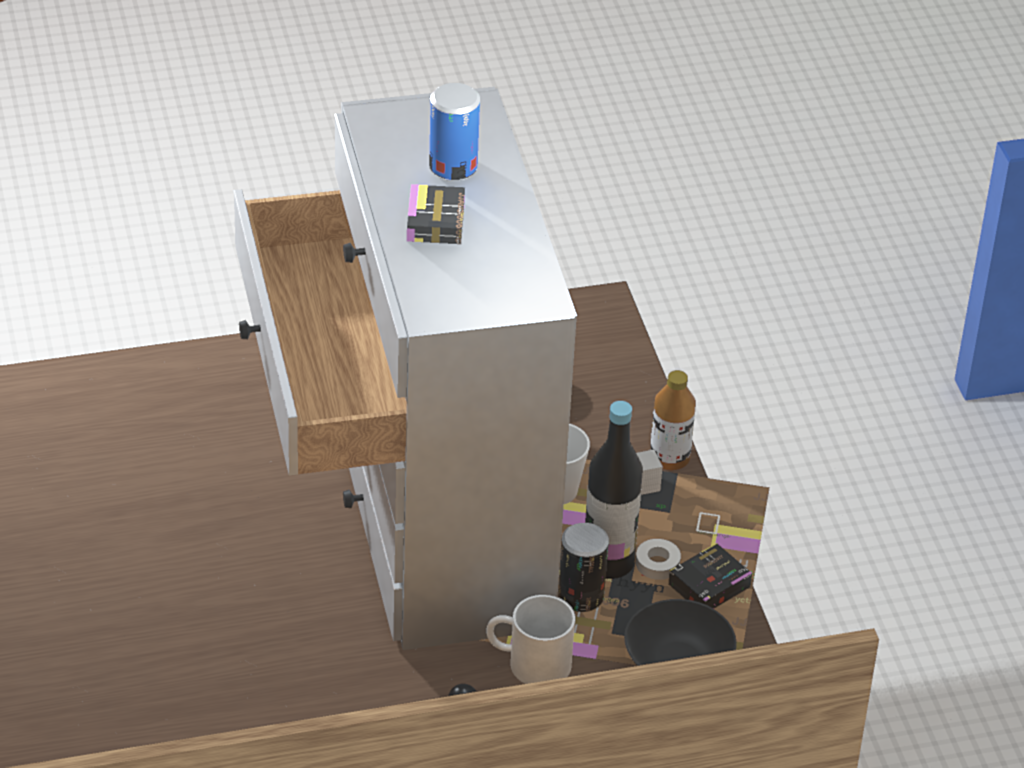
[request] What's the distance from my viewpoint to the can seen at 454,131?
Options: 6.5 ft | 13.7 ft | 29.0 ft | 3.1 ft
[reply] 13.7 ft
[request] Tell me the distance from the camera to the bowl seen at 677,632.
Options: 14.6 ft | 2.1 ft | 4.0 ft | 7.6 ft
[reply] 14.6 ft
[request] How far away from the viewer does the surface at 699,377 sit?
Options: 18.9 ft | 58.6 ft | 33.3 ft | 10.8 ft
[reply] 18.9 ft
[request] Is the surface at 616,569 less than 24 ft from the camera?
Options: Yes | No
[reply] Yes
[request] What's the range from the camera to the box seen at 435,214?
Options: 13.6 ft | 8.5 ft
[reply] 13.6 ft
[request] What's the straight distance from the bowl seen at 677,632 over to the box seen at 435,214?
Options: 2.4 ft | 1.3 ft
[reply] 2.4 ft
